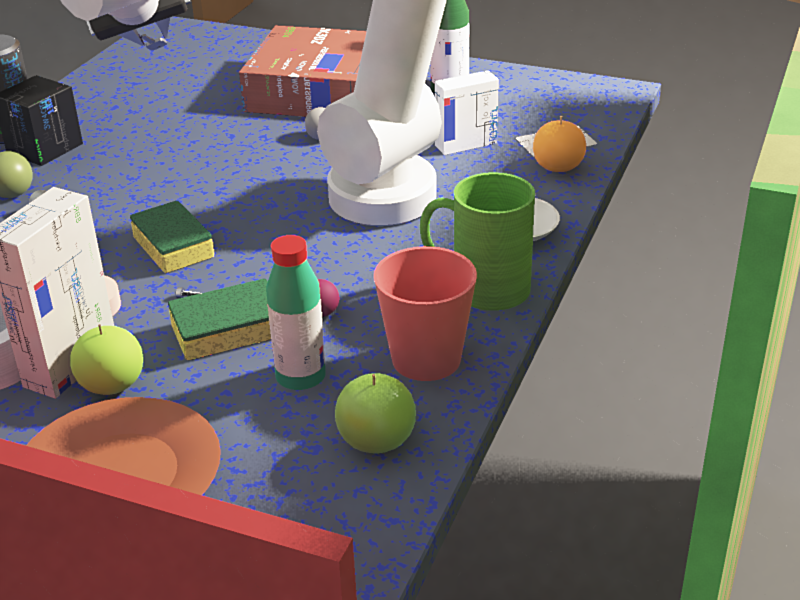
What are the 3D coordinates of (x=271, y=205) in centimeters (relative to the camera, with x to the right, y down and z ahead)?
(-14.7, -10.8, 134.7)

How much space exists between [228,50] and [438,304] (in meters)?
0.83

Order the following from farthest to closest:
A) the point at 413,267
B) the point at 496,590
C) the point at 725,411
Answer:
the point at 496,590
the point at 413,267
the point at 725,411

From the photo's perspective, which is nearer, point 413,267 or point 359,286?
point 413,267

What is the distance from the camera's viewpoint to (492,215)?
110.7cm

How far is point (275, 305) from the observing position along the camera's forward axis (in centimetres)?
102.8

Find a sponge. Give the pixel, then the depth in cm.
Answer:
(221, 319), 111.9 cm

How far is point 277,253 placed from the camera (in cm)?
100.4

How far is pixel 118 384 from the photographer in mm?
1053

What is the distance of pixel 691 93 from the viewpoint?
309.1 centimetres

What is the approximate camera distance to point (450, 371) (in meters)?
1.09

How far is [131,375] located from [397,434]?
0.26m

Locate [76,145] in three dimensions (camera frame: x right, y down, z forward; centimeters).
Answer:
(-40.4, -19.3, 147.3)

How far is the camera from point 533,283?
120.7cm

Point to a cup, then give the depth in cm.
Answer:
[425,325], 103.3 cm

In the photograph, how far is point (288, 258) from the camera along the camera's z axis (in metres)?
1.00

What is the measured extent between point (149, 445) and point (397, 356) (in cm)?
23.4

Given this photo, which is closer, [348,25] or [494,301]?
[494,301]

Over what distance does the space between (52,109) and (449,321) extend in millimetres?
651
